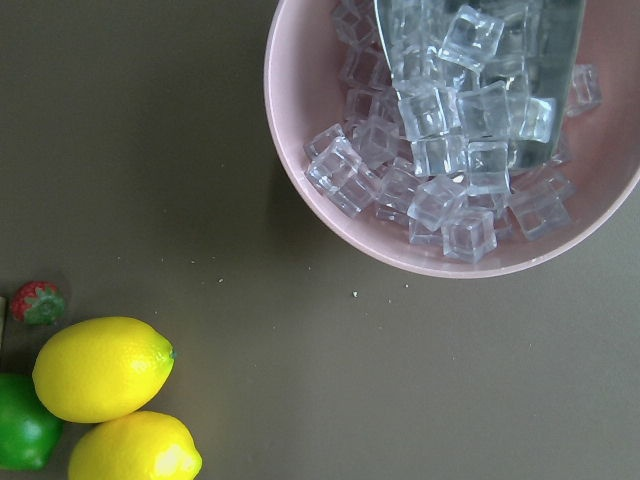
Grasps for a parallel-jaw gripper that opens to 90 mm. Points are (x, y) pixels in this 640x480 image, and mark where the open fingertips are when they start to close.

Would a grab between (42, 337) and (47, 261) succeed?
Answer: Yes

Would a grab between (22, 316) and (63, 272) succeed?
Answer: Yes

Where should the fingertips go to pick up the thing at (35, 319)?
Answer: [[38, 265], [59, 335]]

